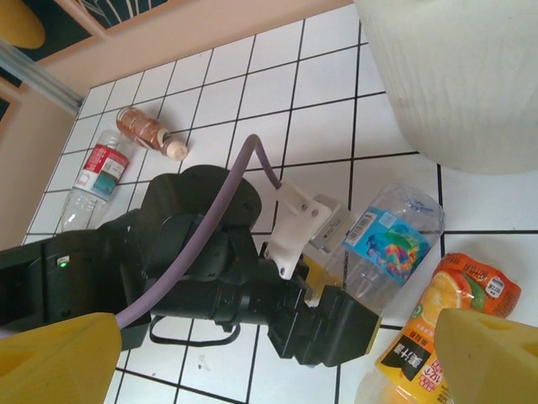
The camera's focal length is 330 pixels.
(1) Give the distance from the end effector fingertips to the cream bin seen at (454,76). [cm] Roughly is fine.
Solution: 23
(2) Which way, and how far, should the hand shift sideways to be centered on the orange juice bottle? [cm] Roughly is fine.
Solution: right: 12
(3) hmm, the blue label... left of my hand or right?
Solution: right
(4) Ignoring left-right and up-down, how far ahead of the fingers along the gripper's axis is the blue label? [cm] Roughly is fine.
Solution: 18
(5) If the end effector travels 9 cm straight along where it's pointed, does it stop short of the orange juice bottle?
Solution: Yes.
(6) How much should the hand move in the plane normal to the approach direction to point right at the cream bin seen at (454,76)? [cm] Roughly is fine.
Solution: right: 13, up: 5
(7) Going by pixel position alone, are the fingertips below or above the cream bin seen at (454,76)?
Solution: Below.
